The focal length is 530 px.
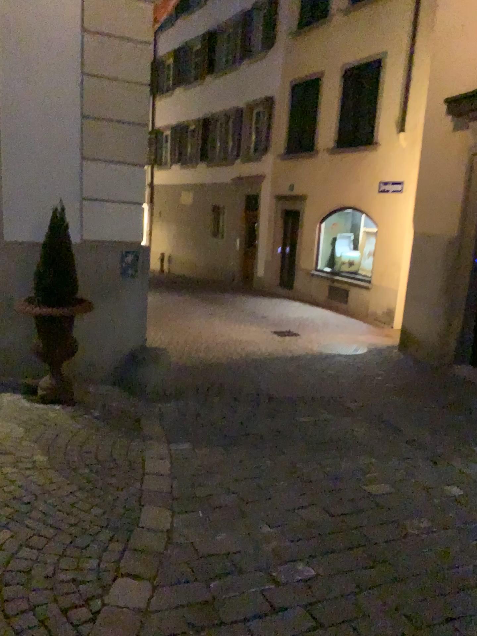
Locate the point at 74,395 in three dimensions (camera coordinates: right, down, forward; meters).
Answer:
(-1.25, 0.65, 4.05)

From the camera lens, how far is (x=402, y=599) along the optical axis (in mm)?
2102

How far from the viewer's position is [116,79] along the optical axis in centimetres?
418

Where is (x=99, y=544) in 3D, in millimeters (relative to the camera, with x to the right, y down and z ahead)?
(-594, 1003, 2268)

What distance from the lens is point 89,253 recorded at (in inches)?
172

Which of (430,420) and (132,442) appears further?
(430,420)

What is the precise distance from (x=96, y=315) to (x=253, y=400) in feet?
5.05

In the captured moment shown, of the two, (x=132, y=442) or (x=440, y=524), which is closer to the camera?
(x=440, y=524)

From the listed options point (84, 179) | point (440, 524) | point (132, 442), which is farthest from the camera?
point (84, 179)

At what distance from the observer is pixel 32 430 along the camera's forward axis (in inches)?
129

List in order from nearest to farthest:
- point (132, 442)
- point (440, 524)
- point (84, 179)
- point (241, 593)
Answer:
point (241, 593) < point (440, 524) < point (132, 442) < point (84, 179)

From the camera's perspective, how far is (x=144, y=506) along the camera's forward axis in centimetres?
263

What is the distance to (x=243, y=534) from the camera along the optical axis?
2488 mm

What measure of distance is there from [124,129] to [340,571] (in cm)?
356

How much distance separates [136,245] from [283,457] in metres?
2.22

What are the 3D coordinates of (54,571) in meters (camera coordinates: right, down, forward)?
(-0.71, 1.01, 2.05)

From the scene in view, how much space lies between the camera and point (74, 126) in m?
4.14

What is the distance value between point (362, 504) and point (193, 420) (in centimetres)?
156

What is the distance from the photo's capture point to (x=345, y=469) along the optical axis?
3.28 m

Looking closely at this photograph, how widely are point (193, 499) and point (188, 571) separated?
23.2 inches

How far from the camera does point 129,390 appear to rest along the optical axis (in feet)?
14.7

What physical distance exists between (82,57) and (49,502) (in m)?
3.26
